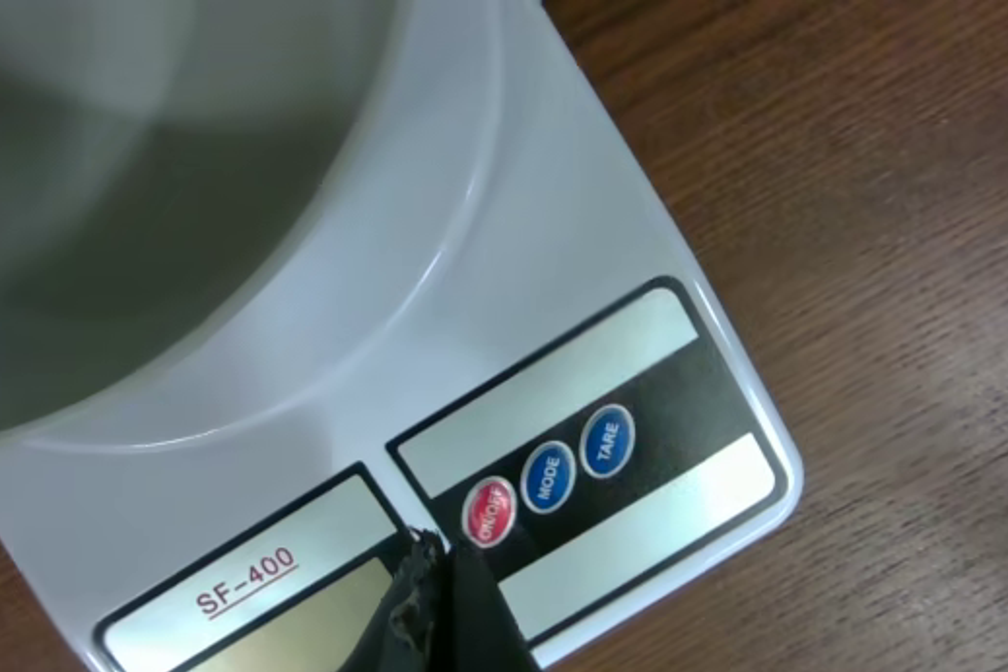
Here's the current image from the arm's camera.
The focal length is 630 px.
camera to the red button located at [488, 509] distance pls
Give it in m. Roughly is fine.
0.13
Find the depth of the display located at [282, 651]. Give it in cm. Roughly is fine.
13
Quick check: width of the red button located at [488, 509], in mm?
11
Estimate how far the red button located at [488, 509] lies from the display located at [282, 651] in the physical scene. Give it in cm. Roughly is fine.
5
